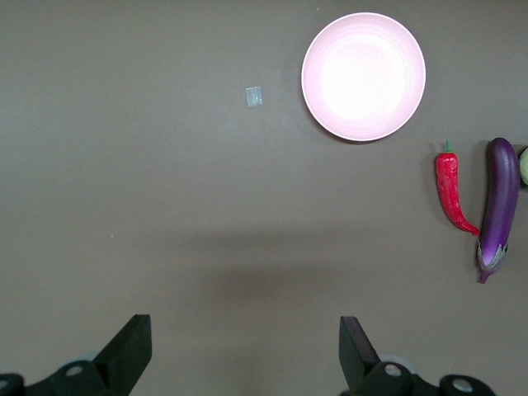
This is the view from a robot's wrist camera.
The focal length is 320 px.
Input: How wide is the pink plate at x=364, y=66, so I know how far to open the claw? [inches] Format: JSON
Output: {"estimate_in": 7.6}
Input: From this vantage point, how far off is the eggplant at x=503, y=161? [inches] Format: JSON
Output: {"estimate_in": 20.1}
